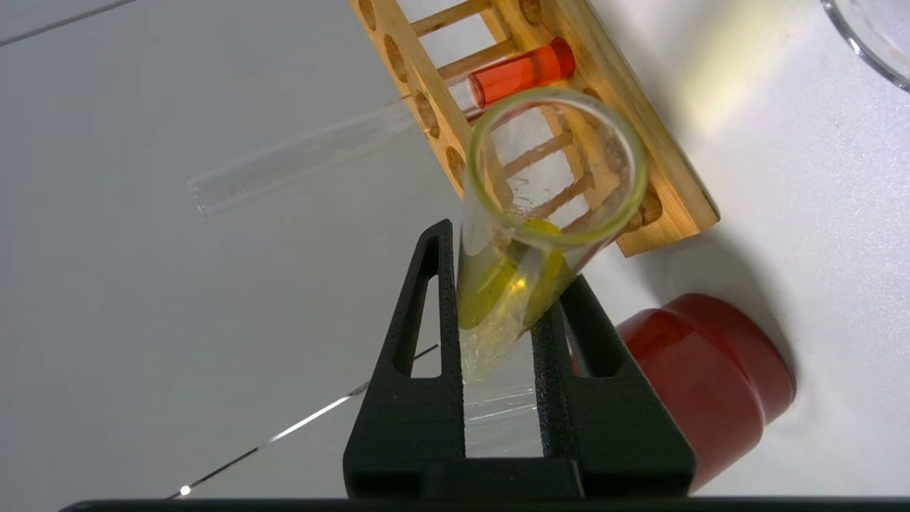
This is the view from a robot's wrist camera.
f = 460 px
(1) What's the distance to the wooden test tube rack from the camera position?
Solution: 19.9 centimetres
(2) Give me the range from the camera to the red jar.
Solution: 19.7 centimetres
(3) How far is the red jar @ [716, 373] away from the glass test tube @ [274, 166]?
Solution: 20.6 centimetres
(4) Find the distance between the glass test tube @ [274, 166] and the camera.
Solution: 18.4 centimetres
